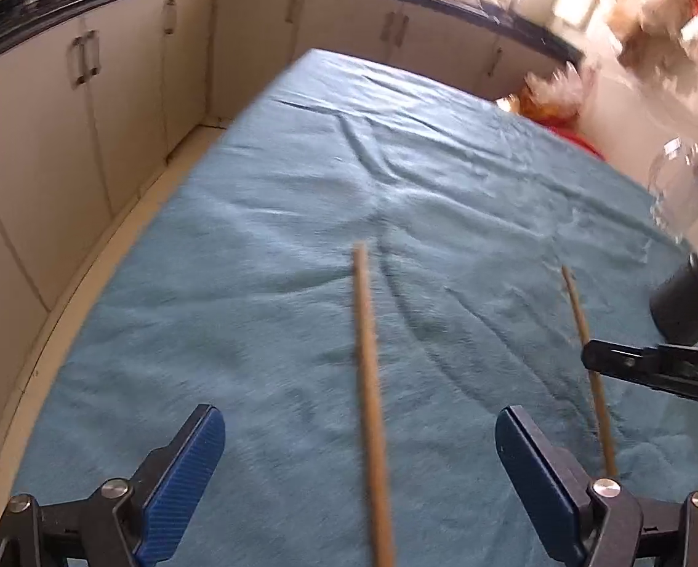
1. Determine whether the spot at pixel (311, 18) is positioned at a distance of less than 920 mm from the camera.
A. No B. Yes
A
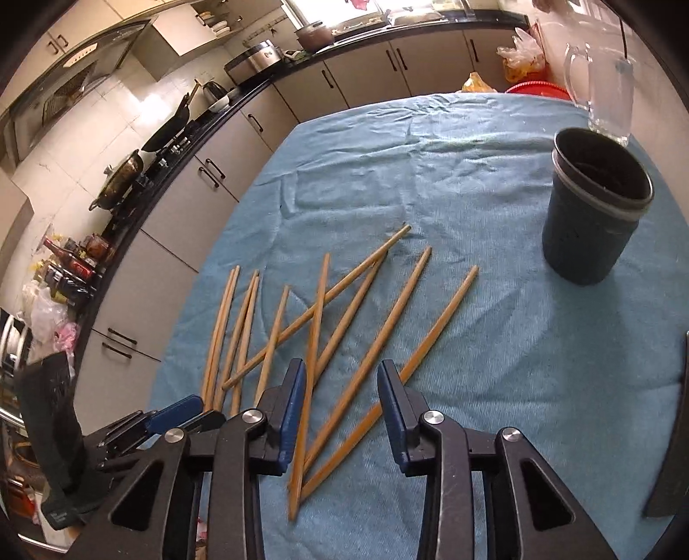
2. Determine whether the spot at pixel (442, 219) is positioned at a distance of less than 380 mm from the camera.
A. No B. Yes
B
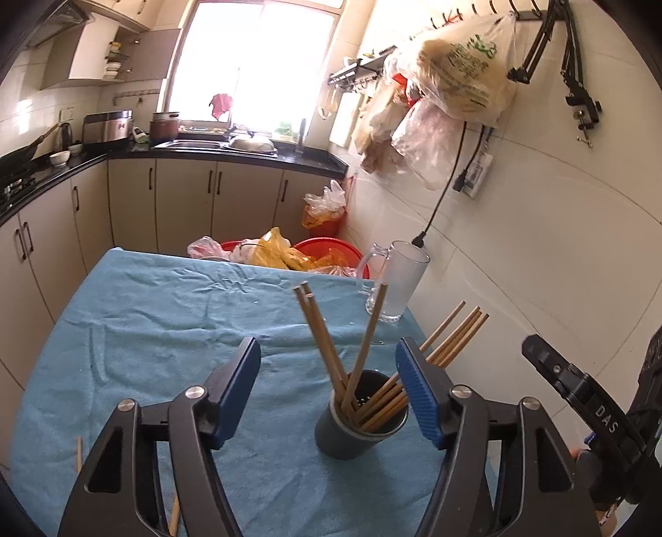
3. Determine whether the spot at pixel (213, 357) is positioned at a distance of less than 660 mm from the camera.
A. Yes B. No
A
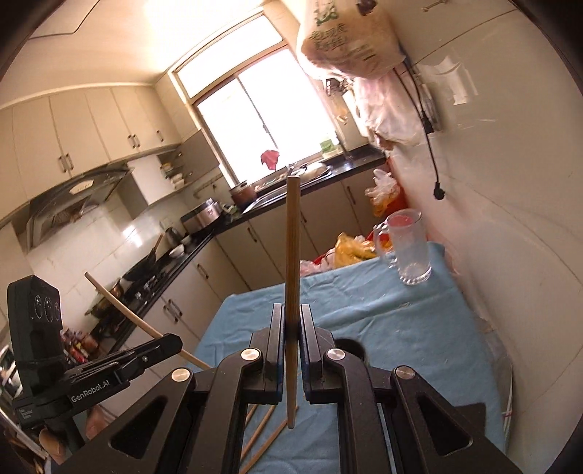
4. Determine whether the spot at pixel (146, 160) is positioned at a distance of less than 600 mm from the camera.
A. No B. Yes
A
